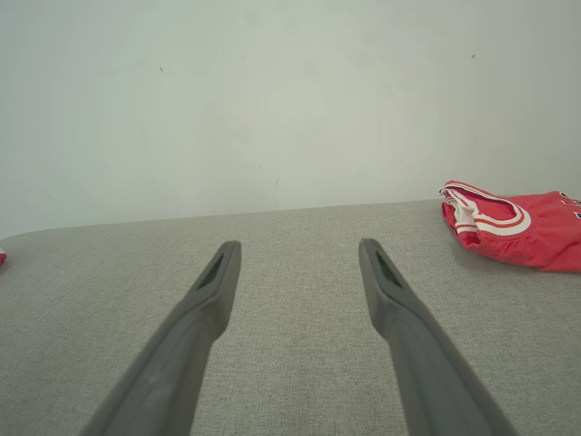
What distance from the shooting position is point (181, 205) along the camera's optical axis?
723 mm

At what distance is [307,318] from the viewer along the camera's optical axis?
267 mm

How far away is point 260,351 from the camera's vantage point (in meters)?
0.244

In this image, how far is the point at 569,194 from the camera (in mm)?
568

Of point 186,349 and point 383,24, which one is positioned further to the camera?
point 383,24

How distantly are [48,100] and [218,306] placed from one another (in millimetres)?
817

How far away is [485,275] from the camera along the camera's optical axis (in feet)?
0.935

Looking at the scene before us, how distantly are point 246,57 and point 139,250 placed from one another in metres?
0.394

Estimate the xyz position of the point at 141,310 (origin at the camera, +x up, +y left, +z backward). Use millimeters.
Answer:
(-96, 154, -310)

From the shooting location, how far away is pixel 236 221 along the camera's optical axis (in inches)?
18.85

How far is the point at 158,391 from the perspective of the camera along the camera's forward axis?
0.190 ft

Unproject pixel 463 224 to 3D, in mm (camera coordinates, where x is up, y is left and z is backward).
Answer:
(-6, -184, -305)

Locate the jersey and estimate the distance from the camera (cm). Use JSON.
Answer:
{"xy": [545, 233], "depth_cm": 27.8}

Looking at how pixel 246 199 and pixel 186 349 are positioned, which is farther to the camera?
pixel 246 199

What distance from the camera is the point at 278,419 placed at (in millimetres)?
195

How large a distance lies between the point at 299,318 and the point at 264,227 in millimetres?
199

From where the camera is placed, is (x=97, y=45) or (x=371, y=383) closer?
(x=371, y=383)

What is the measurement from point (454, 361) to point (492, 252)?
0.838 ft
